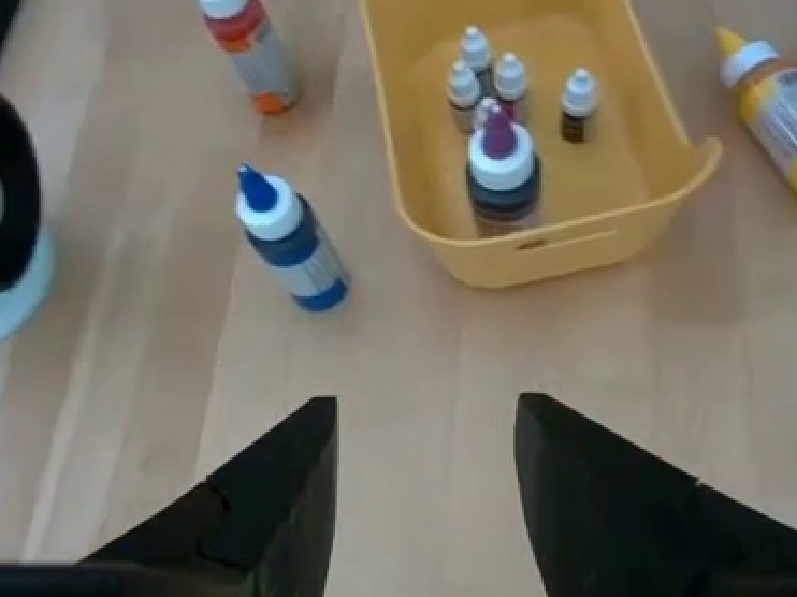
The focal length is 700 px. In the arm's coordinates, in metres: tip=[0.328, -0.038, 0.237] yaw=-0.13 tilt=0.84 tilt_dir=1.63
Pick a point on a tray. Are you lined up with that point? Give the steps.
Tray: pixel (619, 76)
Going straight down, the gripper lands at: (505, 585)
Error right in the image ~ 0.090 m
Error up in the image ~ 0.264 m
Image right, in the arm's axes = (cos(yaw), sin(yaw)) = (cos(-0.13), sin(-0.13)) = (0.992, -0.130)
Image up, in the arm's axes = (-sin(yaw), cos(yaw)) = (0.130, 0.992)
Move = error right * image right + error up * image up = 0.090 * (0.992, -0.130) + 0.264 * (0.130, 0.992) = (0.124, 0.250) m
New position = tip + move = (0.328, -0.038) + (0.124, 0.250) = (0.452, 0.212) m
Distance to move = sqrt(0.124**2 + 0.250**2) = 0.279 m
Lined up (within 0.02 m)? 0.279 >= 0.02, so no
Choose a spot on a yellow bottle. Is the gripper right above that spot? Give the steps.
Yellow bottle: pixel (793, 119)
Going straight down, the gripper lands at: (505, 585)
Error right in the image ~ 0.164 m
Error up in the image ~ 0.210 m
Image right, in the arm's axes = (cos(yaw), sin(yaw)) = (cos(-0.13), sin(-0.13)) = (0.992, -0.130)
Image up, in the arm's axes = (-sin(yaw), cos(yaw)) = (0.130, 0.992)
Move = error right * image right + error up * image up = 0.164 * (0.992, -0.130) + 0.210 * (0.130, 0.992) = (0.190, 0.187) m
New position = tip + move = (0.328, -0.038) + (0.190, 0.187) = (0.518, 0.149) m
Distance to move = sqrt(0.190**2 + 0.187**2) = 0.267 m
Lined up (within 0.02 m)? 0.267 >= 0.02, so no
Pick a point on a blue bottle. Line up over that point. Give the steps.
Blue bottle: pixel (293, 245)
Going straight down, the gripper lands at: (505, 585)
Error right in the image ~ -0.083 m
Error up in the image ~ 0.147 m
Image right, in the arm's axes = (cos(yaw), sin(yaw)) = (cos(-0.13), sin(-0.13)) = (0.992, -0.130)
Image up, in the arm's axes = (-sin(yaw), cos(yaw)) = (0.130, 0.992)
Move = error right * image right + error up * image up = -0.083 * (0.992, -0.130) + 0.147 * (0.130, 0.992) = (-0.063, 0.157) m
New position = tip + move = (0.328, -0.038) + (-0.063, 0.157) = (0.265, 0.119) m
Distance to move = sqrt((-0.063)**2 + 0.157**2) = 0.169 m
Lined up before the move (within 0.02 m)? 0.169 >= 0.02, so no
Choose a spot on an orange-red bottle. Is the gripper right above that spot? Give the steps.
Orange-red bottle: pixel (243, 28)
Going straight down, the gripper lands at: (505, 585)
Error right in the image ~ -0.118 m
Error up in the image ~ 0.294 m
Image right, in the arm's axes = (cos(yaw), sin(yaw)) = (cos(-0.13), sin(-0.13)) = (0.992, -0.130)
Image up, in the arm's axes = (-sin(yaw), cos(yaw)) = (0.130, 0.992)
Move = error right * image right + error up * image up = -0.118 * (0.992, -0.130) + 0.294 * (0.130, 0.992) = (-0.079, 0.307) m
New position = tip + move = (0.328, -0.038) + (-0.079, 0.307) = (0.249, 0.269) m
Distance to move = sqrt((-0.079)**2 + 0.307**2) = 0.317 m
Lined up (within 0.02 m)? 0.317 >= 0.02, so no
